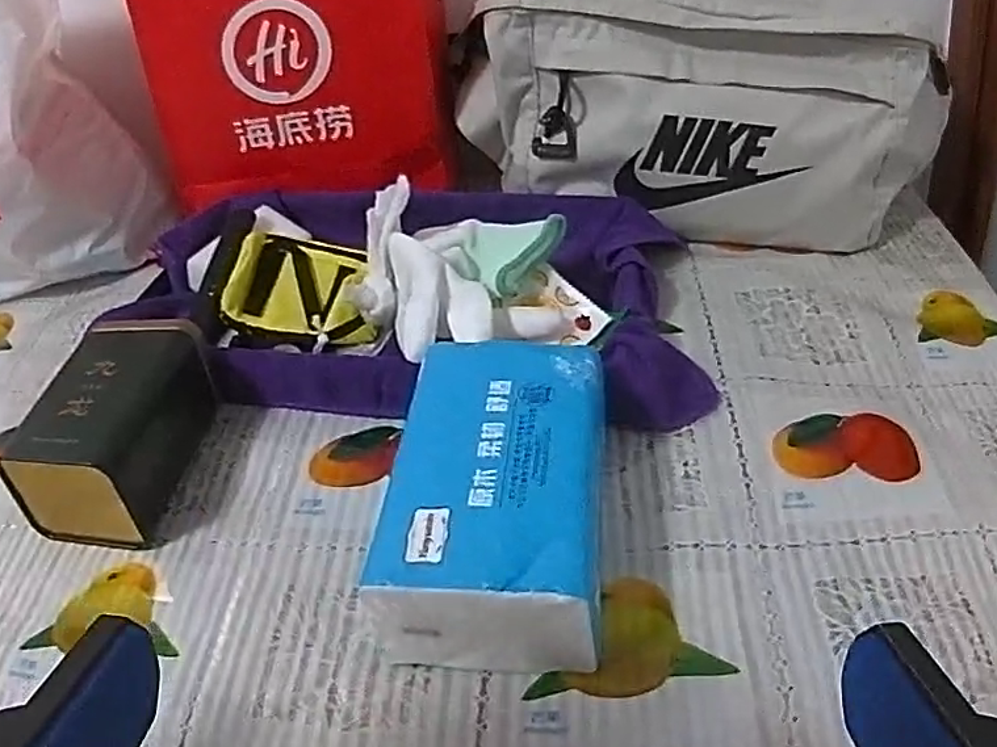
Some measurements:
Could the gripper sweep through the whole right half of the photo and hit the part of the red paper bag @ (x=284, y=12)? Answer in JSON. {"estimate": "no"}
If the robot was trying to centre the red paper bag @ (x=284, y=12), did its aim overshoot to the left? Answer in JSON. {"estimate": "no"}
